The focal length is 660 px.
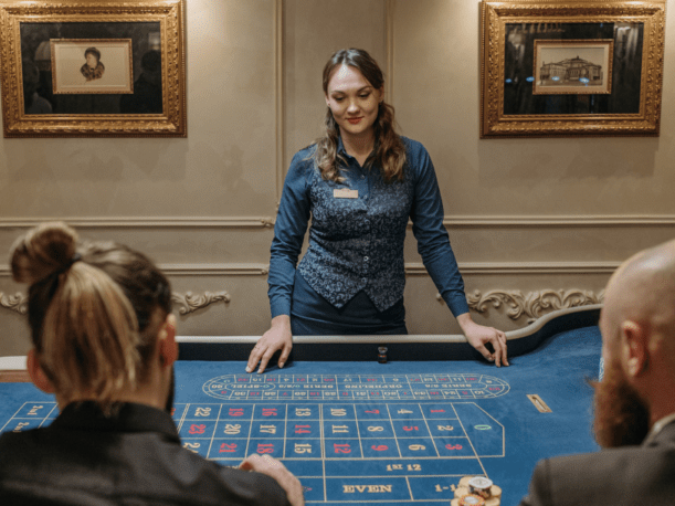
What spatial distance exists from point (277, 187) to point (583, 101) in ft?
6.19

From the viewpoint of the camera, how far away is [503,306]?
412cm

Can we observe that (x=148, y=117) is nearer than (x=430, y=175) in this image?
No

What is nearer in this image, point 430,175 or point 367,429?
point 367,429

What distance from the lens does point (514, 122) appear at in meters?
3.94

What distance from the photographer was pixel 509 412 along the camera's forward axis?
1.87 metres

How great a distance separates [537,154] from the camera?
4.01 meters

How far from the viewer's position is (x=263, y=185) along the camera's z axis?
398cm

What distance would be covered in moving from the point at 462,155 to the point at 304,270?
1.68m

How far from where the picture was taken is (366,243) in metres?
2.61

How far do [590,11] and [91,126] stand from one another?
9.81 ft

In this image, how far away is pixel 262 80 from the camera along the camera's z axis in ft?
12.8

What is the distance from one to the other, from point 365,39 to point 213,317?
190 centimetres

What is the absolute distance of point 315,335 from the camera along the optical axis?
8.28 feet

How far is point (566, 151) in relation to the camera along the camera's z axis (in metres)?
4.02

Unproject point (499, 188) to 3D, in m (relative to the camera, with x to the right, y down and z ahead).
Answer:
(0.98, -0.39, 4.03)

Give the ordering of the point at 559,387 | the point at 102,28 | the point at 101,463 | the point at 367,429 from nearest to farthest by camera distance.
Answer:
the point at 101,463 → the point at 367,429 → the point at 559,387 → the point at 102,28

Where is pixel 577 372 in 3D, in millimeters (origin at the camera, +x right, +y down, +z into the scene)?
(794, 398, 2201)

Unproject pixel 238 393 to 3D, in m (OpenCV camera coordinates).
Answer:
(-0.31, 0.43, 2.02)

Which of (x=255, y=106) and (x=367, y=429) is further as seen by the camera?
(x=255, y=106)

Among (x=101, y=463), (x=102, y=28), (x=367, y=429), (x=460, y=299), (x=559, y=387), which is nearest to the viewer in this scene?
(x=101, y=463)

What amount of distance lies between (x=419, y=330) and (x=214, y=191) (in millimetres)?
1518

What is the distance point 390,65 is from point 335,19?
0.42m
